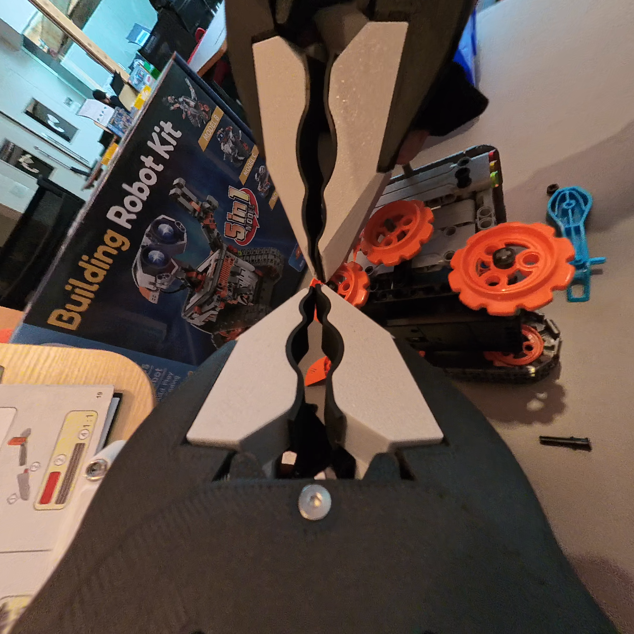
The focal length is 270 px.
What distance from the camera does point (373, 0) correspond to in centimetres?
8.3

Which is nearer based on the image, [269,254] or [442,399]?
[442,399]

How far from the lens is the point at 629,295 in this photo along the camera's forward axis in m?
0.178

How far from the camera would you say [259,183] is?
0.306 metres

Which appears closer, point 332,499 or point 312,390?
point 332,499

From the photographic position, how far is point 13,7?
14.406 ft

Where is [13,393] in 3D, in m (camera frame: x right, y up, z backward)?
(-0.198, -0.050, -0.174)

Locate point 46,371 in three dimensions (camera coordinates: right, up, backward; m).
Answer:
(-0.191, -0.039, -0.188)

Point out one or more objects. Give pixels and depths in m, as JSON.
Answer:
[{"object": "instruction booklet", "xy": [44, 456], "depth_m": 0.162}, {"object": "grey table", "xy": [566, 103], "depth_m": 0.249}, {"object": "black pin", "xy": [564, 442], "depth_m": 0.169}, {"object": "half-built tracked vehicle", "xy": [456, 267], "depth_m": 0.116}, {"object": "wooden stand", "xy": [75, 363], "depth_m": 0.194}, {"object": "large orange sprocket wheel", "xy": [511, 267], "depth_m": 0.103}]

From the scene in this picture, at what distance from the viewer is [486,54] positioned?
328 mm

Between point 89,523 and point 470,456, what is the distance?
0.257ft

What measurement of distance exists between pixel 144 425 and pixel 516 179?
0.335 metres

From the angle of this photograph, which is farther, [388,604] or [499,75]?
[499,75]

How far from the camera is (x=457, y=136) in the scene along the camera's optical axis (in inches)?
12.14

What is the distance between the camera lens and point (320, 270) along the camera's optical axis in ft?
0.477

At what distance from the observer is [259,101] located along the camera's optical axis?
0.113m

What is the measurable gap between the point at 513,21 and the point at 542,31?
2.11 inches

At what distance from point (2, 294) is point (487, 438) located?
1.312 m
